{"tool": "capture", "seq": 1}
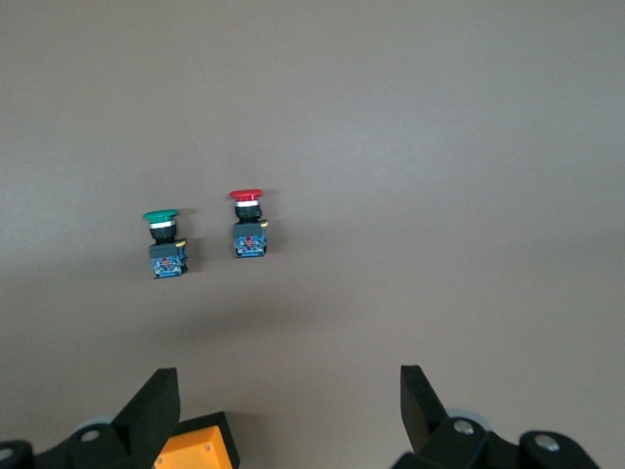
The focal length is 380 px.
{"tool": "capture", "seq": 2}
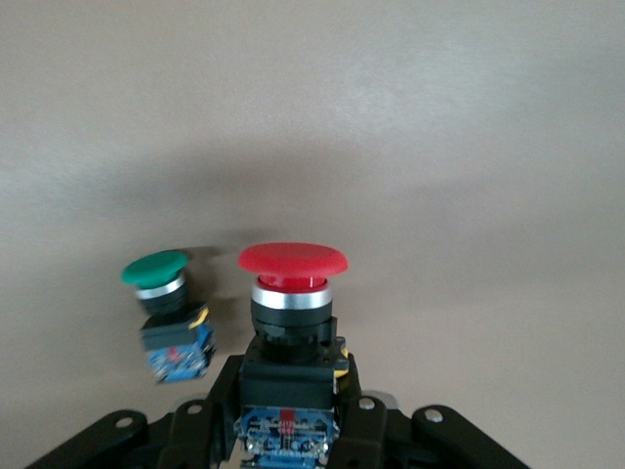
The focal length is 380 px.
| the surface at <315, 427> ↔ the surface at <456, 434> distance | 48 mm |
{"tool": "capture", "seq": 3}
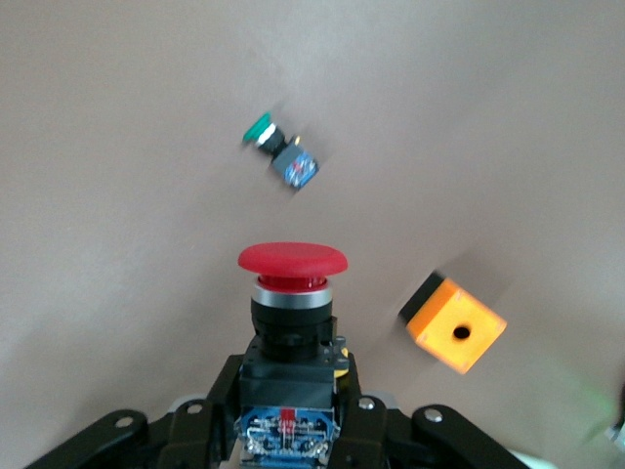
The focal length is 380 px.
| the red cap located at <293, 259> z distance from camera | 129 mm |
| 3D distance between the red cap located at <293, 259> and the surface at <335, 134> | 298 mm |
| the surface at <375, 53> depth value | 384 mm |
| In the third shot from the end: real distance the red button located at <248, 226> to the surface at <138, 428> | 325 mm |
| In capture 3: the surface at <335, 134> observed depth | 402 mm |
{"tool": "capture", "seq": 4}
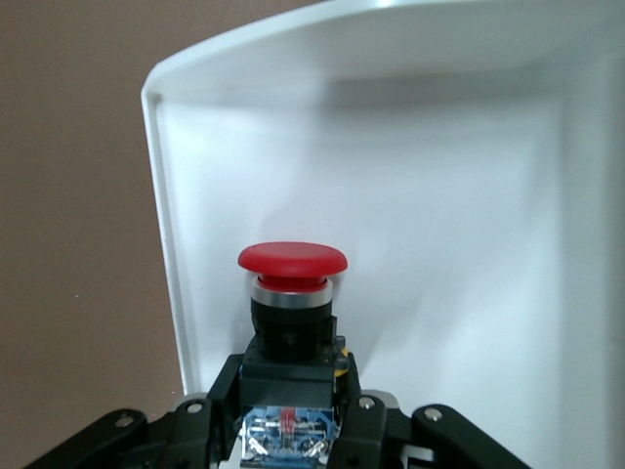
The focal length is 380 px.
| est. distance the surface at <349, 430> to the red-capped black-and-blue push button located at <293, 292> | 44 mm |
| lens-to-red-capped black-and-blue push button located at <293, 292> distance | 124 mm |
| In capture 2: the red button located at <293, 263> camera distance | 129 mm |
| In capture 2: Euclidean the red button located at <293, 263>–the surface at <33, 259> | 215 mm |
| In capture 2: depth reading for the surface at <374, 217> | 237 mm |
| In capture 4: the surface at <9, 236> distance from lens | 287 mm |
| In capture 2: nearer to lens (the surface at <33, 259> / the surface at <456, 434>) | the surface at <456, 434> |
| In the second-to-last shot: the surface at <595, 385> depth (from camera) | 530 mm |
